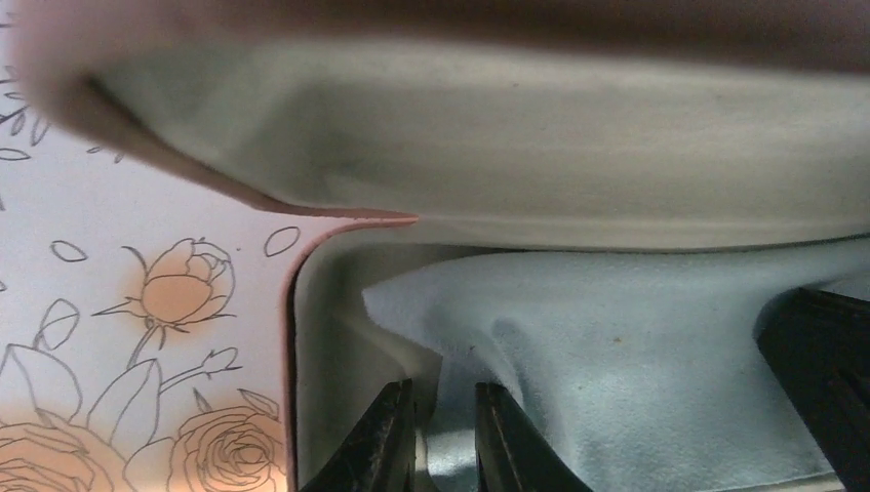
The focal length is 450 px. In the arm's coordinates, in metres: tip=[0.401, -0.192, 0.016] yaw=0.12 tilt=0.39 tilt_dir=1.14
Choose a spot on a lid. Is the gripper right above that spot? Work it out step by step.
Lid: pixel (569, 148)
Spot straight below the gripper: (444, 402)
Gap right in the picture ≈ 0.025 m
Gap up in the picture ≈ 0.053 m
Picture right, in the arm's axes = (cos(yaw), sin(yaw)) = (cos(0.12), sin(0.12)) = (0.993, 0.120)
Picture up, in the arm's axes = (-sin(yaw), cos(yaw)) = (-0.120, 0.993)
Move = gap right * picture right + gap up * picture up = 0.025 * (0.993, 0.120) + 0.053 * (-0.120, 0.993) = (0.018, 0.056) m
New position = tip + move = (0.401, -0.192) + (0.018, 0.056) = (0.419, -0.136) m
Distance to move = sqrt(0.018^2 + 0.056^2) = 0.059 m
Lined up (within 0.02 m)? 0.059 >= 0.02, so no
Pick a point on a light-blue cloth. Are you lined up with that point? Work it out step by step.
Light-blue cloth: pixel (608, 333)
Spot straight below the gripper: (444, 402)
Gap right in the picture ≈ 0.038 m
Gap up in the picture ≈ 0.013 m
Picture right, in the arm's axes = (cos(yaw), sin(yaw)) = (cos(0.12), sin(0.12)) = (0.993, 0.120)
Picture up, in the arm's axes = (-sin(yaw), cos(yaw)) = (-0.120, 0.993)
Move = gap right * picture right + gap up * picture up = 0.038 * (0.993, 0.120) + 0.013 * (-0.120, 0.993) = (0.036, 0.017) m
New position = tip + move = (0.401, -0.192) + (0.036, 0.017) = (0.437, -0.175) m
Distance to move = sqrt(0.036^2 + 0.017^2) = 0.040 m
Lined up (within 0.02 m)? 0.040 >= 0.02, so no
